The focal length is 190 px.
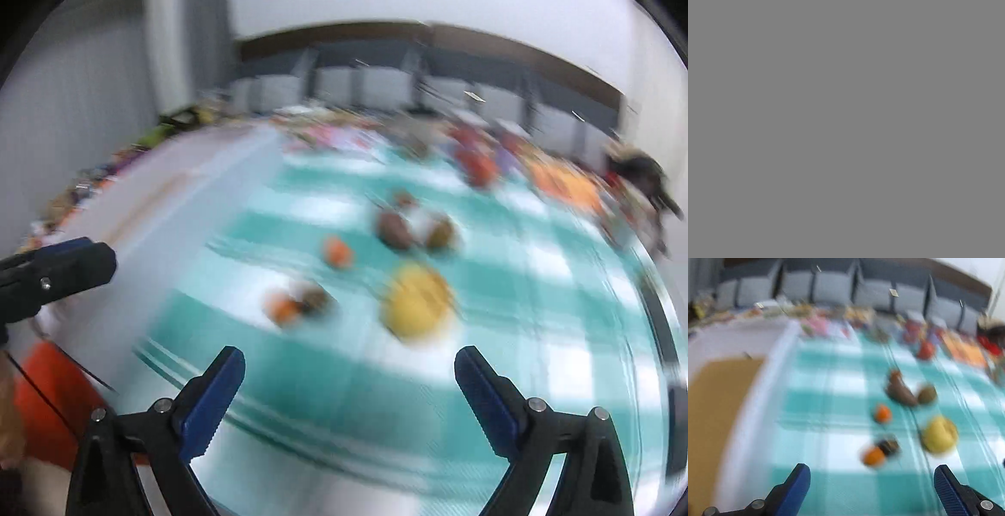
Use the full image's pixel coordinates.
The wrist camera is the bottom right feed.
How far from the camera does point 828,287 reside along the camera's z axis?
3.972 ft

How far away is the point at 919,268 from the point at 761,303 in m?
1.216

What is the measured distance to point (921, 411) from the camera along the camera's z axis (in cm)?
37.0

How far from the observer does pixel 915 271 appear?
1188 millimetres

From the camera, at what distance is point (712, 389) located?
353 mm

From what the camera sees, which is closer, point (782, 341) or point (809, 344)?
point (782, 341)

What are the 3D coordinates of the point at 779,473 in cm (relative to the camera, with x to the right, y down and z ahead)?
(-10.1, 11.9, 23.6)

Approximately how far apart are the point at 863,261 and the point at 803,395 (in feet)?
4.132

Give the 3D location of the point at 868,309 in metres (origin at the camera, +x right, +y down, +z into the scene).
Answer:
(0.141, -0.575, 1.279)

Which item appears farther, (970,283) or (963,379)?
(970,283)

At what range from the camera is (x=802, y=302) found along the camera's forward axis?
1.257 meters

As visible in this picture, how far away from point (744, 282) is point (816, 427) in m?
1.429

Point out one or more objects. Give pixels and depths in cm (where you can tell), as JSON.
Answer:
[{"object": "yellow fruit", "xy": [939, 436], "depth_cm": 26.5}, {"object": "tan tray", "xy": [693, 413]}, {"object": "teal checked cloth", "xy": [843, 398], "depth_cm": 37.7}, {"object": "small orange fruit", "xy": [883, 414], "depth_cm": 31.7}, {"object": "long brown fruit", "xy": [900, 390], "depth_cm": 36.6}, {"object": "red fruit", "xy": [926, 350], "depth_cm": 53.0}]

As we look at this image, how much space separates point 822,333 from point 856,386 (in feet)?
0.819

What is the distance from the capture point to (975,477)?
0.802 ft

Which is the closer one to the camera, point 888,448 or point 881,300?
point 888,448

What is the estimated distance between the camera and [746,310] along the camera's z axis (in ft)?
3.674

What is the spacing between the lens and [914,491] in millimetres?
226
